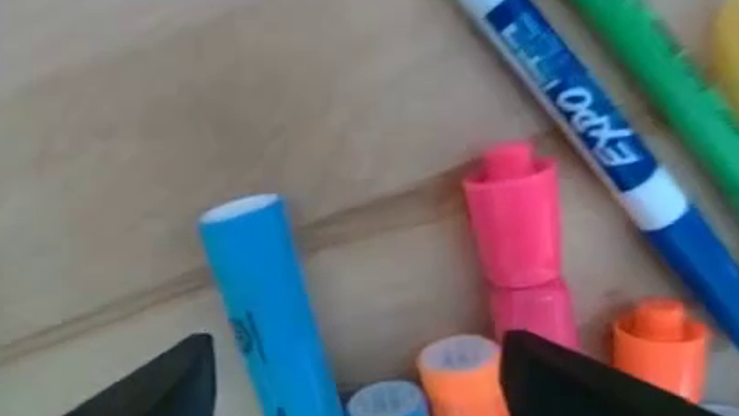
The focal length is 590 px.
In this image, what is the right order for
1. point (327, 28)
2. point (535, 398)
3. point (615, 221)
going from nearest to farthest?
point (535, 398)
point (327, 28)
point (615, 221)

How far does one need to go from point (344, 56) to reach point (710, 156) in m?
0.083

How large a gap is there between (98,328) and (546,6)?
116mm

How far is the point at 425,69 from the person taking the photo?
0.406 ft

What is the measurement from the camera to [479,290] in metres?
0.136

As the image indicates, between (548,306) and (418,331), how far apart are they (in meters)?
0.028

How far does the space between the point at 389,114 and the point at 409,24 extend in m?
0.018

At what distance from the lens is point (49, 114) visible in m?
0.110

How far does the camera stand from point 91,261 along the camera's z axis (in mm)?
117

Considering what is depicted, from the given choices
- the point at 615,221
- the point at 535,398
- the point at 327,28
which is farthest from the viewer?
the point at 615,221

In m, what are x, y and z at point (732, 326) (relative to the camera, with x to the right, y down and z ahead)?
(0.083, 0.028, 0.143)

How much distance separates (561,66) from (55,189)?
10.6 cm

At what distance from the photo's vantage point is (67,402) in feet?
0.400

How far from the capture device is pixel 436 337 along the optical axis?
5.37 inches

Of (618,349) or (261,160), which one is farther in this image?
(618,349)

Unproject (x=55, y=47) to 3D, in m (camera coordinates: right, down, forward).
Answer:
(-0.061, -0.031, 0.108)

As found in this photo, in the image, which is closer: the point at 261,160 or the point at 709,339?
the point at 261,160

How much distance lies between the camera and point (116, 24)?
0.110 m

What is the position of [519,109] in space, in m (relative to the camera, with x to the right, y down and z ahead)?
(0.031, -0.020, 0.130)

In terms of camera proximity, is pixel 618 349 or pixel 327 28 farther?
pixel 618 349

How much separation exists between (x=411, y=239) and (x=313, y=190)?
0.079 ft

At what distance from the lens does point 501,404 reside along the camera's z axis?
0.414ft

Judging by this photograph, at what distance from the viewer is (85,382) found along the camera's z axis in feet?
0.400
